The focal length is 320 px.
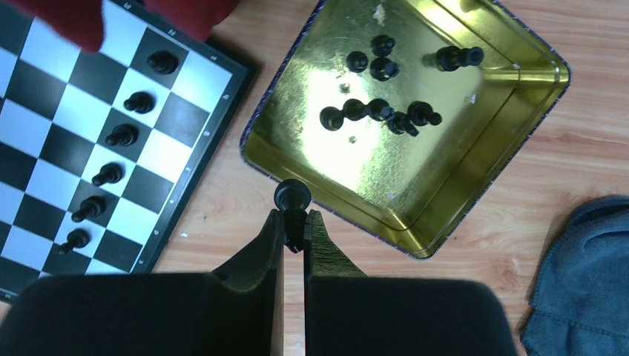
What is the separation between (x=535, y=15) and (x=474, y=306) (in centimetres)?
30.4

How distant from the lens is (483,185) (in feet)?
0.774

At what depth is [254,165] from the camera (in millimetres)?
215

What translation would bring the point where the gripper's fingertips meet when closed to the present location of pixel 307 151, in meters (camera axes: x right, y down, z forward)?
(0.003, -0.040, 0.118)

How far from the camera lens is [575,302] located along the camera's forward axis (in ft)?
1.037

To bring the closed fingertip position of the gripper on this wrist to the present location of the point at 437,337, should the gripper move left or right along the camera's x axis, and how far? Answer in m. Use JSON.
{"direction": "right", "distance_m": 0.018}

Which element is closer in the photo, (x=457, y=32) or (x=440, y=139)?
(x=457, y=32)

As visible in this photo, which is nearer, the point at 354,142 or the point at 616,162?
the point at 354,142

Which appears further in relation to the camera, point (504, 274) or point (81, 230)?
point (504, 274)

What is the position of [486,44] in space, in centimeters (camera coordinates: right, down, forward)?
(13.8, -10.4, 25.0)

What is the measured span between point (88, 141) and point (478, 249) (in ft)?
1.155

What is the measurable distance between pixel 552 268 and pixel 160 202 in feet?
1.222

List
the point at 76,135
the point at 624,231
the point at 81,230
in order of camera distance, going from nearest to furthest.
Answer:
the point at 76,135 → the point at 81,230 → the point at 624,231

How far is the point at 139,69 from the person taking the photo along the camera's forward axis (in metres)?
0.225

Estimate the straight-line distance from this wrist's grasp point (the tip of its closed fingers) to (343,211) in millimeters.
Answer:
95

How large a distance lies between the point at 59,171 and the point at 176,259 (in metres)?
0.116

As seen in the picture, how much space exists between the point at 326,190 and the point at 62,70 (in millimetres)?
212

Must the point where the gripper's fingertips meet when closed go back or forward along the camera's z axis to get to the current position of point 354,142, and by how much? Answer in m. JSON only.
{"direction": "forward", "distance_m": 0.118}

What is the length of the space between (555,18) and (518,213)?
16.9 cm

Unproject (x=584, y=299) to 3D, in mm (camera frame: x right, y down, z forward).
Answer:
(265, 120, 307)

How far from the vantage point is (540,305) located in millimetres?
325

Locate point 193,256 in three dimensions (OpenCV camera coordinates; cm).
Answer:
(-10.8, 7.4, 29.0)

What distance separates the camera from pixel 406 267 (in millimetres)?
311

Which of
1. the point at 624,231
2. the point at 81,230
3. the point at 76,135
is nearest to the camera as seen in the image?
the point at 76,135

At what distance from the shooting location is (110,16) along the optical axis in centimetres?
21.3

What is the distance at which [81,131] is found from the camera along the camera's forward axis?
0.766 ft

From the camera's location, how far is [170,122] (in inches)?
9.32
